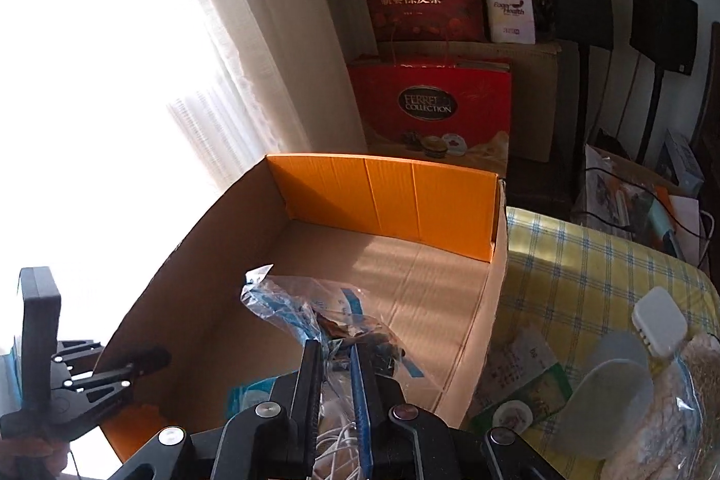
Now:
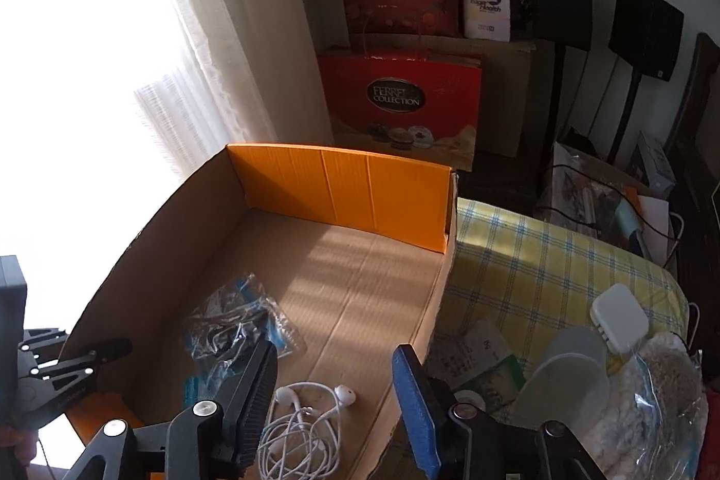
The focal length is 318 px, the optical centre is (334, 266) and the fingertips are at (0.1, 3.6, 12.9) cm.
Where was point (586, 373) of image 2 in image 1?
[632, 378]
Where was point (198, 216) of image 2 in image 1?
[238, 228]
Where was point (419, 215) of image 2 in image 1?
[465, 223]
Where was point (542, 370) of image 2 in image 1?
[590, 377]
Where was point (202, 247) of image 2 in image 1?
[243, 259]
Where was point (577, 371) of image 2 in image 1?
[623, 377]
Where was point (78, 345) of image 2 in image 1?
[114, 357]
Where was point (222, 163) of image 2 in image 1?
[262, 174]
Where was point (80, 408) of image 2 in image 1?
[116, 420]
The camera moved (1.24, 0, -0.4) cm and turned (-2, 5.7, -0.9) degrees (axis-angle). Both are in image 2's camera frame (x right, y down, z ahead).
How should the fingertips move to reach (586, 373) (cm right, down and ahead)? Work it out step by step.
Match in image 1: (632, 378)
Lens distortion: too large to triangulate
Depth: about 15.2 cm
Right of the camera: about 16.8 cm
Down from the camera: about 7.1 cm
Offset = (right, down, depth) - fingertips = (16.8, 7.1, 15.2) - (0.1, 3.6, 12.9) = (16.7, 3.5, 2.3) cm
If I closed now, would that point be between the fingertips? no
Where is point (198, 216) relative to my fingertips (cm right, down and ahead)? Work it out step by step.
Match in image 1: (238, 228)
Lens distortion: small
Corrected for the turn = (238, 228) rotated by (2, -5.7, 0.9) degrees = (202, 213)
Parallax in x = 202 - 198 = 4 px, too small to triangulate
Depth: about 31.2 cm
Right of the camera: about -14.4 cm
Down from the camera: about -5.4 cm
Offset = (right, down, depth) - fingertips = (-14.4, -5.4, 31.2) - (0.1, 3.6, 12.9) = (-14.5, -9.0, 18.3) cm
If I closed now, would that point be between the fingertips? no
